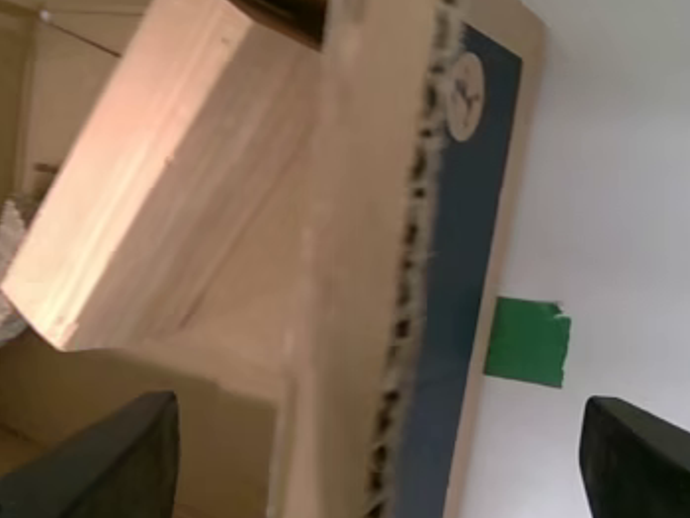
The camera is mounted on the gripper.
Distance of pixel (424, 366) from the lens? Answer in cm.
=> around 20.4 cm
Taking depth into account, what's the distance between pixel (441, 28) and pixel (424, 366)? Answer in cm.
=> around 14.0 cm
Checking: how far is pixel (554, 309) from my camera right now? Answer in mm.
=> around 244 mm
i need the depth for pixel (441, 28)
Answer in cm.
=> around 7.4 cm
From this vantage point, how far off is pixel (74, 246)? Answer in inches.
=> around 9.5 in
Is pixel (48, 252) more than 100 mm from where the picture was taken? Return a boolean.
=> true
